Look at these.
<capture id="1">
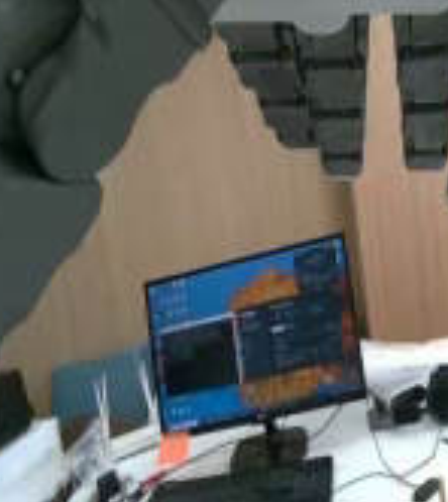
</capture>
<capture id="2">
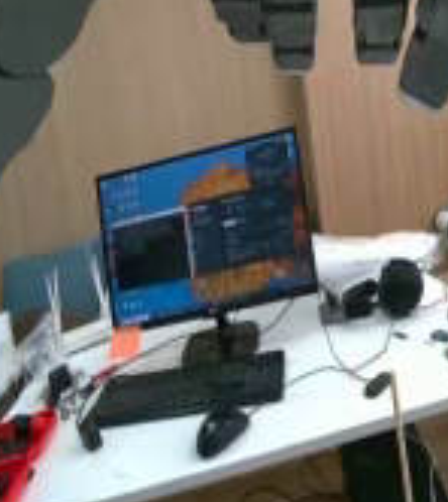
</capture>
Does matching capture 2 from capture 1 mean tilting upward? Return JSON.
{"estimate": "no"}

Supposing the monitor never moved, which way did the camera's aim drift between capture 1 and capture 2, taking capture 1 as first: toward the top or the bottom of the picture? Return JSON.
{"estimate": "the bottom"}

